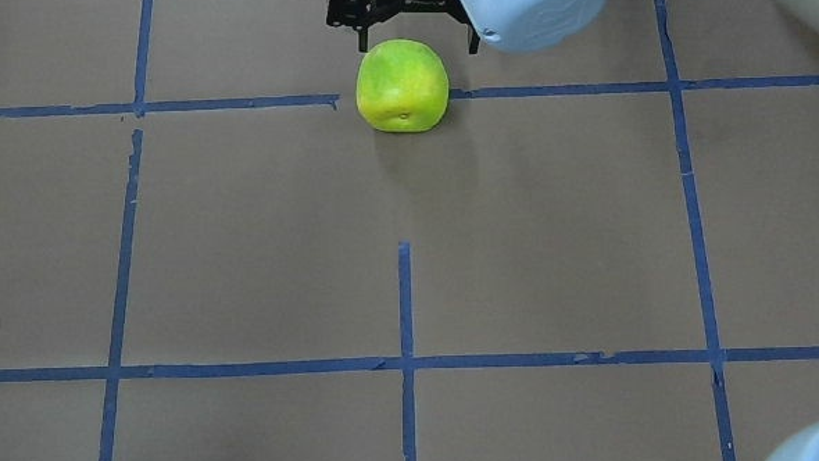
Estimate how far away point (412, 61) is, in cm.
81.2
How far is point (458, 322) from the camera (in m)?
0.797
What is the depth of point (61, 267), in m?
0.835
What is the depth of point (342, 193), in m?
0.848
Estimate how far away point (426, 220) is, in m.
0.832
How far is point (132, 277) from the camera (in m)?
0.829
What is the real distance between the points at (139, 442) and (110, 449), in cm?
2.3
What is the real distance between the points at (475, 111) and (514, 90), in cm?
4.1
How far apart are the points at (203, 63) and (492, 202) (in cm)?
29.9
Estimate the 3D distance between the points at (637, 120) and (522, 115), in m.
0.102
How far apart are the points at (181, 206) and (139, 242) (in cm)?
4.7
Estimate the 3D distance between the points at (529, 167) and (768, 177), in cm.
20.3
